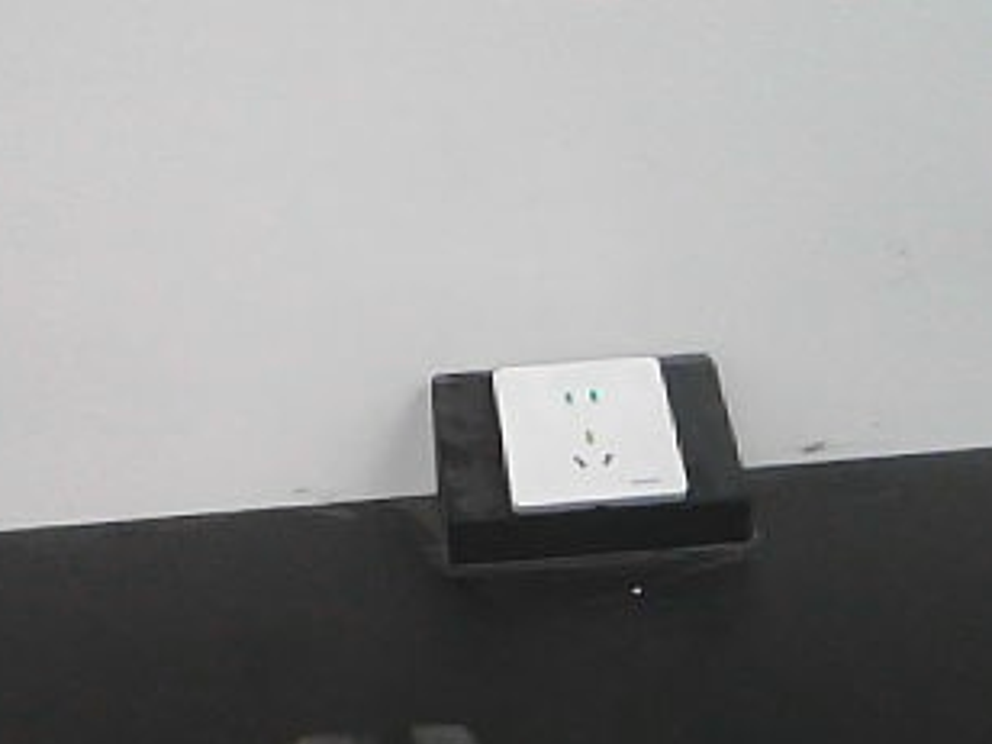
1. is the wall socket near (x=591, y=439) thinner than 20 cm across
yep
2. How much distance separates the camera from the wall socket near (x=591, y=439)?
77.8 cm
